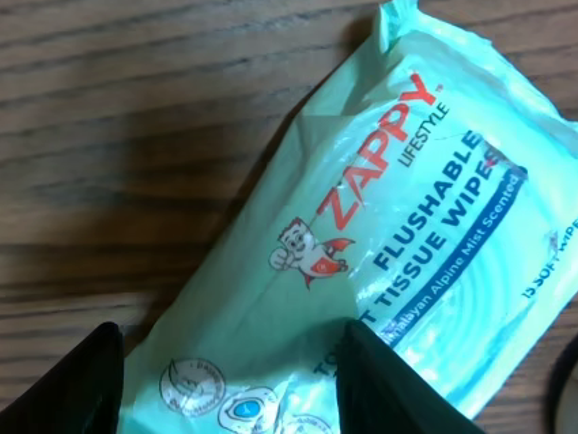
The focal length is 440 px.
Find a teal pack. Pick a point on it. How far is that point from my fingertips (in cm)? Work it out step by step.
Where the fingertips would meet: pixel (220, 346), depth ≈ 9.5 cm
Teal pack: pixel (445, 203), depth ≈ 8.8 cm
Ahead = object depth − fingertip depth = 8.8 − 9.5 = -0.7 cm
Right of the fingertips ≈ 4.5 cm
Down from the fingertips ≈ -3.1 cm
Distance = √(ahead² + right² + down²) = √((-0.7)² + 4.5² + (-3.1)²) = 5.5 cm
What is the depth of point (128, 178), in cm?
10.9
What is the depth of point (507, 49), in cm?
11.0
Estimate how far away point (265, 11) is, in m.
0.105
